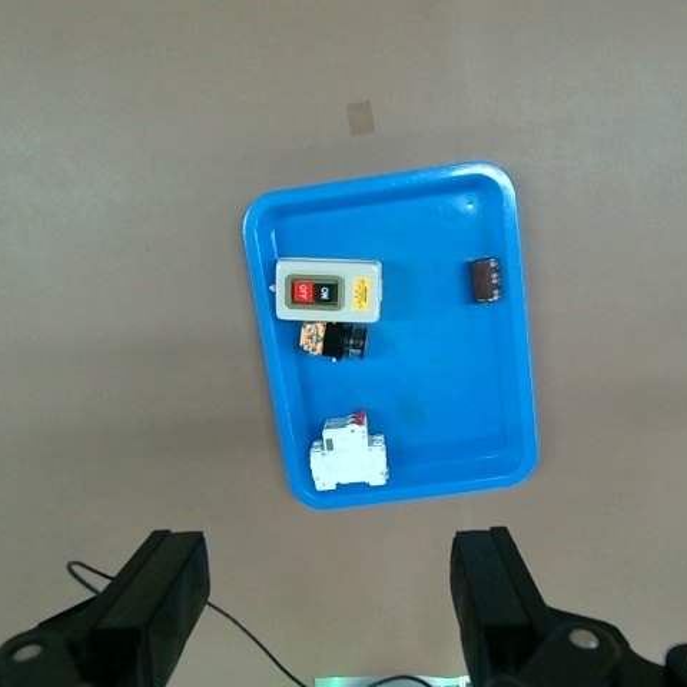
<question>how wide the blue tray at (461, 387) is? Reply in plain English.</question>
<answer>Looks like 10.4 inches.</answer>
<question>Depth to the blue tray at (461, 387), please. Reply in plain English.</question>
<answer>Close to 23.3 inches.</answer>
